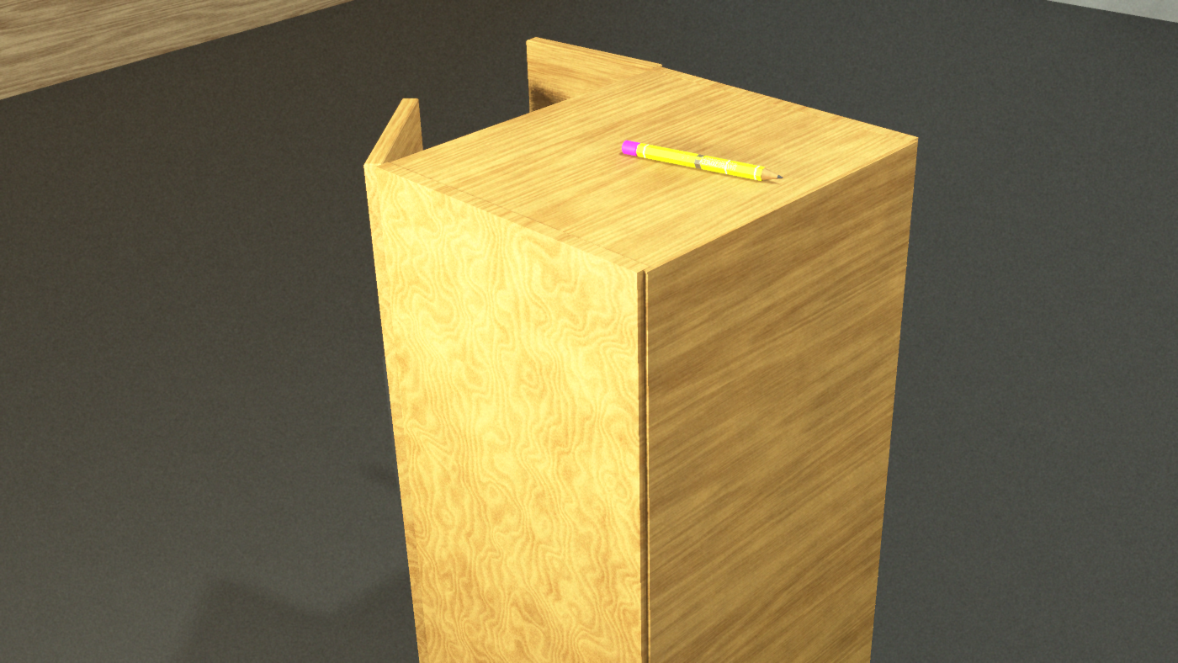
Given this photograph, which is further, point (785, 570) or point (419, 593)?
point (419, 593)

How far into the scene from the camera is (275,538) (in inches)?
67.90

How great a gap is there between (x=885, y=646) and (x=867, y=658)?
0.213 meters

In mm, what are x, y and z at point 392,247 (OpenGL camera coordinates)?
(-153, 65, -1081)

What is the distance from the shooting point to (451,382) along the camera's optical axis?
1091mm

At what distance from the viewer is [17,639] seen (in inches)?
61.93

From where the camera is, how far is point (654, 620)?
3.374 feet

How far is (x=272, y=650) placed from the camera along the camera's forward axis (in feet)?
5.067

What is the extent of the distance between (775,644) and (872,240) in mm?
356

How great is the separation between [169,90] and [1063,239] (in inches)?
80.31

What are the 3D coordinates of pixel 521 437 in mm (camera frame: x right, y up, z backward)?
(-51, -80, -1048)

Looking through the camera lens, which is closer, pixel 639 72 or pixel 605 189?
pixel 605 189

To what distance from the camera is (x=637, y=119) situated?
1133 millimetres

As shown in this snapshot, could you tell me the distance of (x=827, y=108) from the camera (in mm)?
3038

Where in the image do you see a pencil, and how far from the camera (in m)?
(698, 161), 1.031 m

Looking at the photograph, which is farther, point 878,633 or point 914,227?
point 914,227

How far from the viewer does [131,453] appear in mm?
1902

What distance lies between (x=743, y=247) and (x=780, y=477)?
0.739 feet
